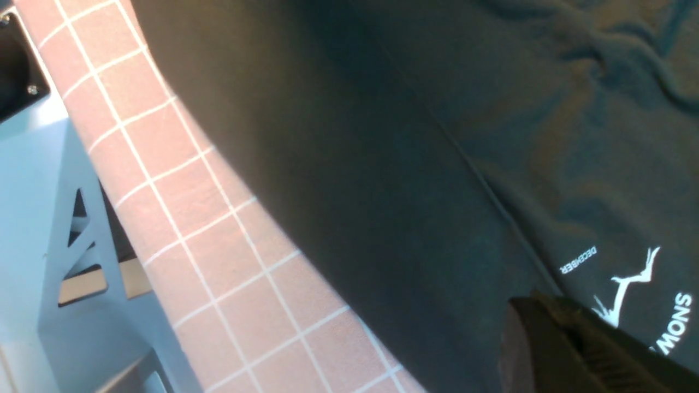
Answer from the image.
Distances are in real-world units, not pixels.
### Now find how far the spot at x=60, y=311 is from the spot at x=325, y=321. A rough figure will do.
304 mm

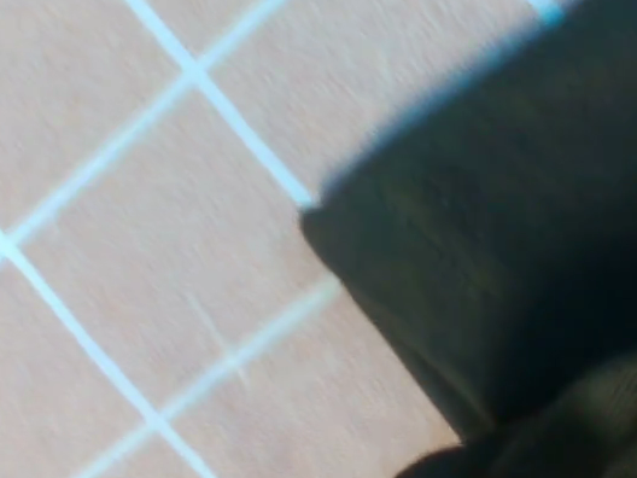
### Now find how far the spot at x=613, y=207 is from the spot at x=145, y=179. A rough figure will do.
74 mm

